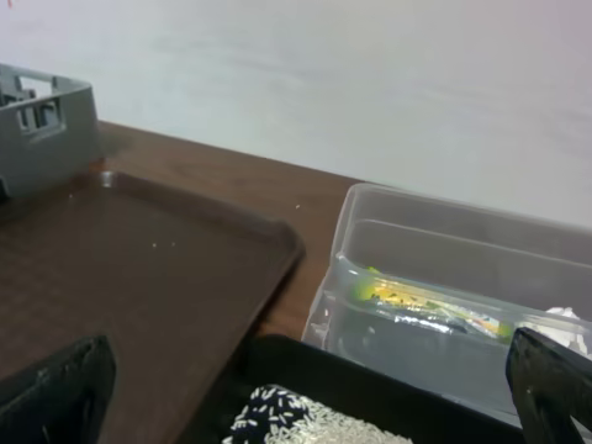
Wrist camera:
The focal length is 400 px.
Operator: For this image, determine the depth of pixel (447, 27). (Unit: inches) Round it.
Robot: From the lens, pixel (447, 27) is about 20 inches away.
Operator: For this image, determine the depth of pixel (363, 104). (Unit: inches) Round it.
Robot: From the lens, pixel (363, 104) is about 22 inches away.
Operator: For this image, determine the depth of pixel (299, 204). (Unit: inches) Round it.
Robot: From the lens, pixel (299, 204) is about 21 inches away.
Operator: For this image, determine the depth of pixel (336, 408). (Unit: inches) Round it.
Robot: From the lens, pixel (336, 408) is about 11 inches away.
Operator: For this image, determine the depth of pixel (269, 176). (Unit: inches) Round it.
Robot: From the lens, pixel (269, 176) is about 23 inches away.
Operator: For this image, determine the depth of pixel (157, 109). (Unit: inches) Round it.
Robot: From the lens, pixel (157, 109) is about 27 inches away.
